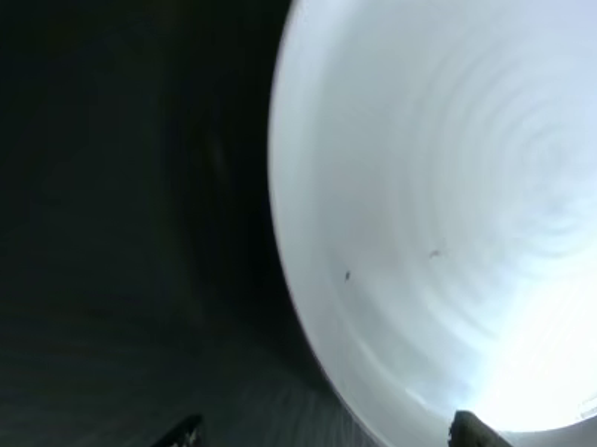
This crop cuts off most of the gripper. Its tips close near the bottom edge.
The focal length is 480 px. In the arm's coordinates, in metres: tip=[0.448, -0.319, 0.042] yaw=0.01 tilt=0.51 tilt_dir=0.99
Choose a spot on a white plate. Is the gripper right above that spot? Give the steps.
White plate: at (538, 155)
Spot straight below the gripper: (285, 383)
Gap right in the image ≈ 0.079 m
Gap up in the image ≈ 0.068 m
Image right, in the arm's axes = (cos(yaw), sin(yaw)) = (cos(0.01), sin(0.01)) = (1.000, 0.010)
Image up, in the arm's axes = (-sin(yaw), cos(yaw)) = (-0.010, 1.000)
Move = gap right · image right + gap up · image up = 0.079 · (1.000, 0.010) + 0.068 · (-0.010, 1.000) = (0.078, 0.069) m
New position = tip + move = (0.448, -0.319) + (0.078, 0.069) = (0.526, -0.250) m
Distance to move = √(0.078² + 0.069²) = 0.104 m
Lined up (within 0.02 m)? 0.104 ≥ 0.02, so no
